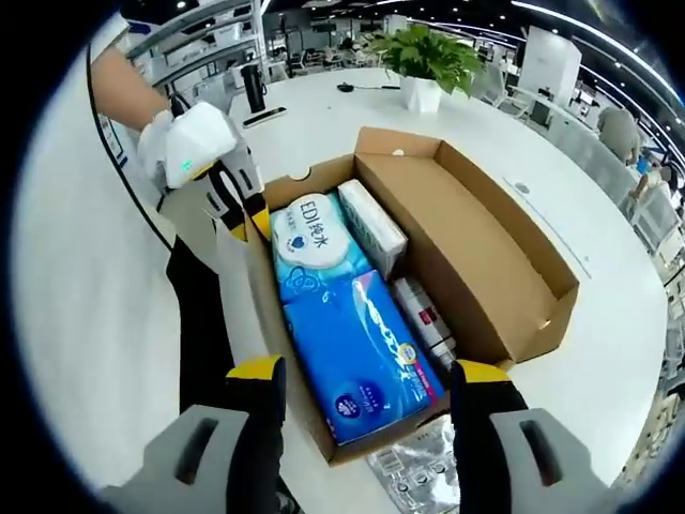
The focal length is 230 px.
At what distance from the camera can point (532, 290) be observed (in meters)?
0.199

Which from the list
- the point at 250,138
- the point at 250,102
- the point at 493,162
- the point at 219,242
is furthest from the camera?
the point at 250,102

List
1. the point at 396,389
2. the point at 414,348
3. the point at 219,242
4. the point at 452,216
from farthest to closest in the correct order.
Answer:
the point at 219,242
the point at 452,216
the point at 414,348
the point at 396,389

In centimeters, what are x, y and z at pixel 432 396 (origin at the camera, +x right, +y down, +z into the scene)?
(5.7, 10.6, 14.9)

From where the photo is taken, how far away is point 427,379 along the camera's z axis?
15.8 centimetres

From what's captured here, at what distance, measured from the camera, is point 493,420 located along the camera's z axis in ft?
0.175

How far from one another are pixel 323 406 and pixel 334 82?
1327mm

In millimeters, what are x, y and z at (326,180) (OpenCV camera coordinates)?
(-44, -109, 284)

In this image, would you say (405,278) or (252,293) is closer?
(405,278)

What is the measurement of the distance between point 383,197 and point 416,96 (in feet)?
1.925

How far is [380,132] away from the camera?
0.883 feet

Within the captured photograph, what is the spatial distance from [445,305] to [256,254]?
196mm

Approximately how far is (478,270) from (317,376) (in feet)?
0.552

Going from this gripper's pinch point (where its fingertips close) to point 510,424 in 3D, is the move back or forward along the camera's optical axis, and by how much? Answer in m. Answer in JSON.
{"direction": "back", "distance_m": 0.080}

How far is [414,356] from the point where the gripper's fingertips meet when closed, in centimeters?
5.7

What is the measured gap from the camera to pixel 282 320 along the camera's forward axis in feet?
0.658

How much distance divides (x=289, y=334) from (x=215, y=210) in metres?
0.161

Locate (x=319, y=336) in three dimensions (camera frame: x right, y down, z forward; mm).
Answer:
(-34, 62, 180)

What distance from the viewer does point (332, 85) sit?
88.3 cm

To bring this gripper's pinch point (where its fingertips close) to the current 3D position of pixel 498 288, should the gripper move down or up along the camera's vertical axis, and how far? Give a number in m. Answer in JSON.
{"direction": "up", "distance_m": 0.031}

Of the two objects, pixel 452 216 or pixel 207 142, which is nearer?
pixel 207 142

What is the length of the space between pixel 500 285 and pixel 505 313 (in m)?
0.033

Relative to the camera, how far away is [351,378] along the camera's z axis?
0.521ft

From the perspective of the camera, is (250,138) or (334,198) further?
(250,138)

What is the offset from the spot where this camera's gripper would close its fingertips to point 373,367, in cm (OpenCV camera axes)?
(-0.1, 2.7, 3.6)

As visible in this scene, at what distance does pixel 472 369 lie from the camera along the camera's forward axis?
88 mm

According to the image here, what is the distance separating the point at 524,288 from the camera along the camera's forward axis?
196 millimetres
